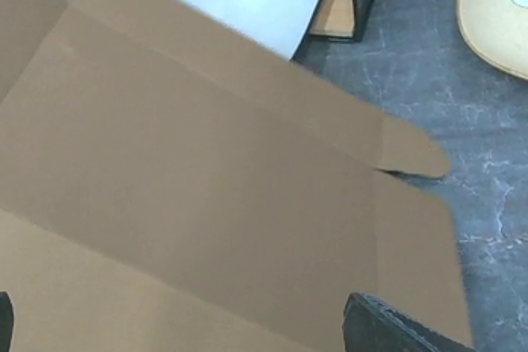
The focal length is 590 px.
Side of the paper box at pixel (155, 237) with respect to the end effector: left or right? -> Left, I think.
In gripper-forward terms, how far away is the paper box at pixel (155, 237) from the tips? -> About 4.7 in along the axis.
